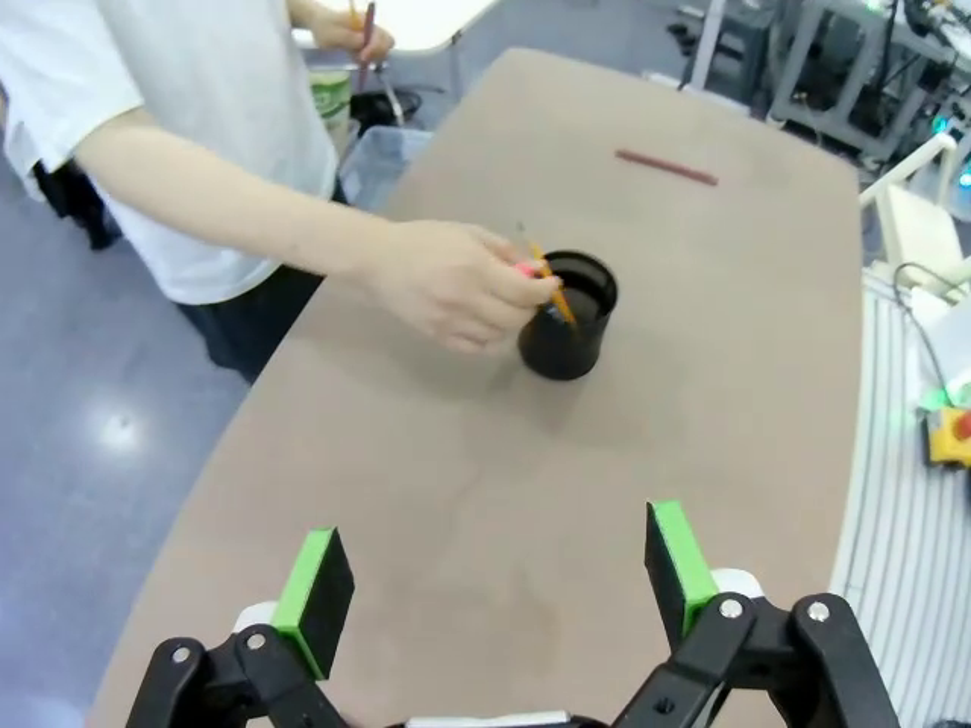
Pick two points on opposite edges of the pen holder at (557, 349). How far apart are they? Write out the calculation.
Real size ~ 12.2 cm
Opposite edges: (548, 378), (589, 256)
Size in the image = sqrt((589 - 548)**2 + (378 - 256)**2) = 129 px
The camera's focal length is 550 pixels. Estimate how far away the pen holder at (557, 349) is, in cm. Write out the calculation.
Distance = focal length * real size / size in the image = 550 * 12.2 / 129 = 52.0 cm
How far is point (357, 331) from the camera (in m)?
0.56
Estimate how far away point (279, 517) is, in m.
0.47
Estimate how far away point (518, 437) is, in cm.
50.6
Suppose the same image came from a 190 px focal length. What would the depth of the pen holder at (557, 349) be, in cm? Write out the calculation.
Distance = focal length * real size / size in the image = 190 * 12.2 / 129 = 18.0 cm
